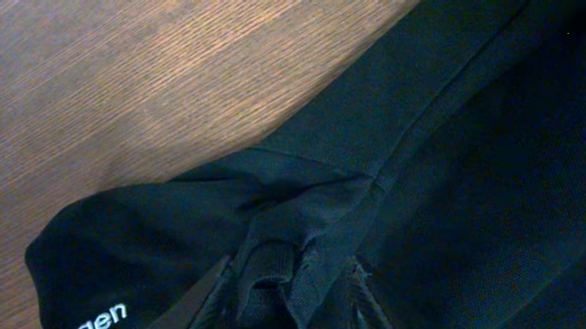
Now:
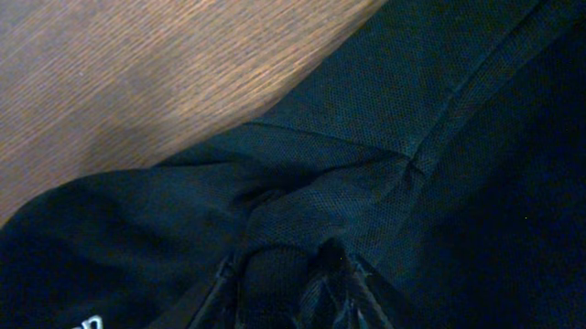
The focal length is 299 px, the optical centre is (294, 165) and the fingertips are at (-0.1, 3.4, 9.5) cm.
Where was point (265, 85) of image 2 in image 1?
[263, 117]
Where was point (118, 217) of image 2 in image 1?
[138, 223]
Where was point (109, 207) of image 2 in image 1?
[131, 215]
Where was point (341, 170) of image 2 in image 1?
[322, 186]
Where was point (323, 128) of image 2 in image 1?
[308, 153]
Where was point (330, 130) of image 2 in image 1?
[313, 155]
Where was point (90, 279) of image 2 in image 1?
[115, 274]
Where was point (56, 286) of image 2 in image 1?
[88, 279]
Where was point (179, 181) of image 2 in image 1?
[190, 193]
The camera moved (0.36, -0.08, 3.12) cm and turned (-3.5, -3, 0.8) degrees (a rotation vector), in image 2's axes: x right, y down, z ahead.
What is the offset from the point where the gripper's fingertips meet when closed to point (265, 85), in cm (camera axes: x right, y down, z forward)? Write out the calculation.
Same point in image 1: (263, 117)
Lens distortion: small
Without the rotation = (263, 117) rotated by (3.5, 3, -0.8) degrees = (278, 99)
Disparity in y = 99 - 85 = 14 px
Pixels from centre = 99 - 165 = -66 px
Depth = (focal length × move down - pixels from centre × move ahead) / disparity = (299 × (-0.08) - (-66) × 3.12) / 14 = (-23.92 - (-205.92)) / 14 = 182 / 14 = 13.0 cm
Right of the camera = (x - centre x) × depth / focal length = (265 - 294) × 13.0 / 299 = -1.3 cm
Down from the camera = (y - centre y) × depth / focal length = (85 - 165) × 13.0 / 299 = -3.5 cm
Offset = (right, down, depth) - fingertips = (-1.3, -3.5, 13.0) - (-0.1, 3.4, 9.5) = (-1.2, -6.9, 3.5) cm
Would closing now pinch that exact spot? no
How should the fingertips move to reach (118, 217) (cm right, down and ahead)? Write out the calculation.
Same point in image 1: (138, 223)
Lens distortion: small
Without the rotation = (138, 223) rotated by (3.5, 3, -0.8) degrees = (159, 205)
Disparity in x = 159 - 118 = 41 px
Pixels from centre = 159 - 294 = -135 px
Depth = (focal length × move right - pixels from centre × move ahead) / disparity = (299 × 0.36 - (-135) × 3.12) / 41 = (107.64 - (-421.2)) / 41 = 528.84 / 41 = 12.9 cm
Right of the camera = (x - centre x) × depth / focal length = (118 - 294) × 12.9 / 299 = -7.6 cm
Down from the camera = (y - centre y) × depth / focal length = (217 - 165) × 12.9 / 299 = 2.2 cm
Offset = (right, down, depth) - fingertips = (-7.6, 2.2, 12.9) - (-0.1, 3.4, 9.5) = (-7.5, -1.2, 3.4) cm
Would closing now pinch that exact spot? no
